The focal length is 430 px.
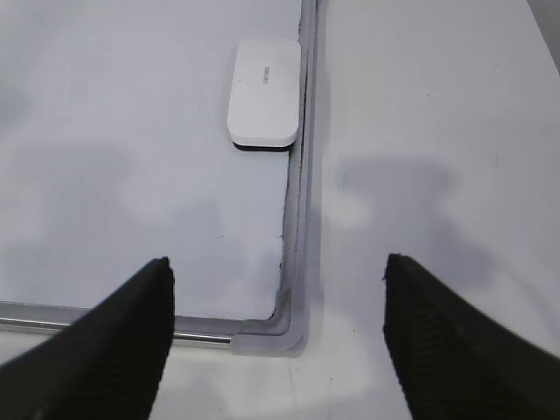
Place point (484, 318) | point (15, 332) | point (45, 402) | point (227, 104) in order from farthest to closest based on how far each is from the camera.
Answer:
point (227, 104) → point (15, 332) → point (484, 318) → point (45, 402)

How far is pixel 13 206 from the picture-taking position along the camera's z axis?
0.35 metres

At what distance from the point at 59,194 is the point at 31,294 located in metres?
0.09

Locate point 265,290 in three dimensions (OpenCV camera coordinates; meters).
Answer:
(-0.012, 0.070, 0.308)

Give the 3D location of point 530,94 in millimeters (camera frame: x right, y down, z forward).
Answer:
(251, -100, 437)

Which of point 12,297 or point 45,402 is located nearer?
point 45,402

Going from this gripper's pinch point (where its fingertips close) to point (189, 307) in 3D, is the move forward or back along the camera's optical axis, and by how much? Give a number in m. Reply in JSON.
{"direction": "forward", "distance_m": 0.181}

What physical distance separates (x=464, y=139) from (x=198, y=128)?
24.9 cm

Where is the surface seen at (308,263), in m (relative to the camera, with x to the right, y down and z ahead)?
(0.020, 0.054, 0.333)

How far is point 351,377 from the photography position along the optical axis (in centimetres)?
28.7

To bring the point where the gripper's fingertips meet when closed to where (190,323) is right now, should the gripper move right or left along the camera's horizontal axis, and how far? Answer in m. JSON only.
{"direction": "left", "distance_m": 0.061}

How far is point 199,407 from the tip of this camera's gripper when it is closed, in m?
0.20

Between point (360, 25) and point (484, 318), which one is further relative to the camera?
point (360, 25)

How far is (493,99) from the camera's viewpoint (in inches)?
17.08

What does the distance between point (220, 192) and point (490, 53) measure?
1.106ft

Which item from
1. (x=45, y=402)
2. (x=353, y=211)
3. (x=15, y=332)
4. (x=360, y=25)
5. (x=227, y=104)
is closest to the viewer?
(x=45, y=402)

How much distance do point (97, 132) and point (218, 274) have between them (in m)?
0.19

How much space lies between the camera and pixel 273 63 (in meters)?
0.40

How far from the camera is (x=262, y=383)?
284 mm

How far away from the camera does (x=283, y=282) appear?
12.31 inches

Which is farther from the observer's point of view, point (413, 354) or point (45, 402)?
point (413, 354)

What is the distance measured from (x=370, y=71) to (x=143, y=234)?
285mm

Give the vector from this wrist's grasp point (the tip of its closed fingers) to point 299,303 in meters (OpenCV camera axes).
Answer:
(0.014, 0.052, 0.182)

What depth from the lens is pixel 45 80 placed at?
432mm

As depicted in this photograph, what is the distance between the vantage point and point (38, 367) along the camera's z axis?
70 millimetres

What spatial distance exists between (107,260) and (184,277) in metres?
0.06

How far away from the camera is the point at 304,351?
0.30 meters
